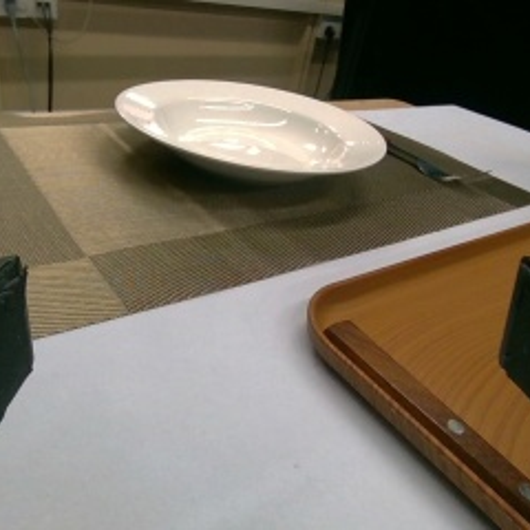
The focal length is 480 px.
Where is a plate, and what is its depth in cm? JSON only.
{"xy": [268, 138], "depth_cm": 43.0}
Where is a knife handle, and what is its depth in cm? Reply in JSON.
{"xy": [420, 407], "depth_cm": 17.6}
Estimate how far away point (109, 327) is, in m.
0.209
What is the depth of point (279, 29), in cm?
184.5
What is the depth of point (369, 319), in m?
0.236
